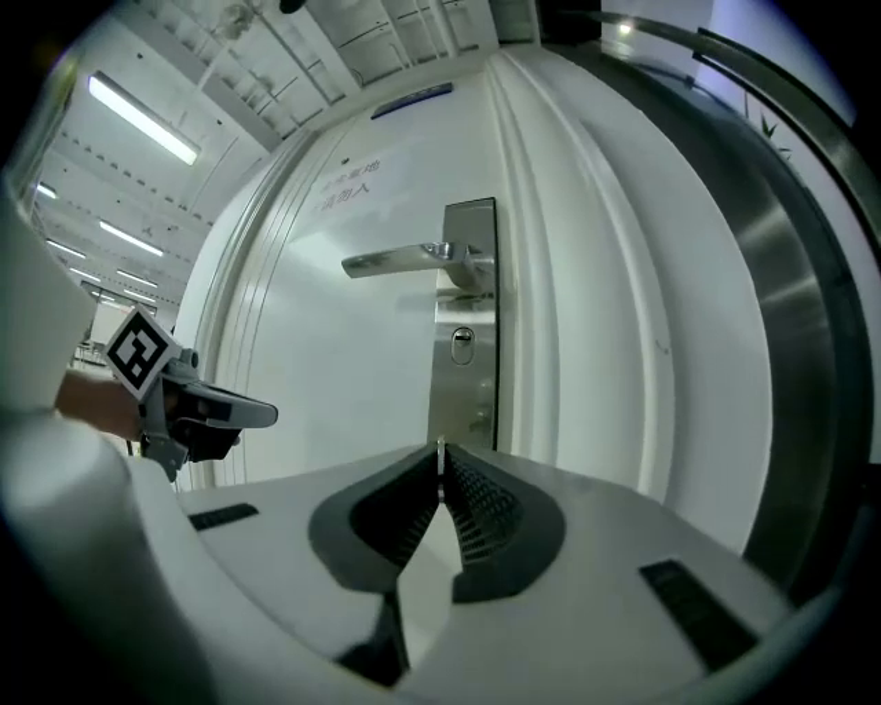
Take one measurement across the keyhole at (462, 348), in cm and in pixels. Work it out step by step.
Real size ≈ 4.0 cm
Opposite edges: (462, 327), (462, 365)
Size in the image = 365 - 327 = 38 px
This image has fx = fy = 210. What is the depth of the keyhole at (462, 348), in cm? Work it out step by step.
Depth = focal length * real size / size in the image = 210 * 4.0 / 38 = 22.1 cm
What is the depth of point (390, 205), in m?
0.312
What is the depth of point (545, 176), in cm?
18.8
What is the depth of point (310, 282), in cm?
33.7
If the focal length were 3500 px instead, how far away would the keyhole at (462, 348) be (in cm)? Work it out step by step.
Depth = focal length * real size / size in the image = 3500 * 4.0 / 38 = 368.4 cm
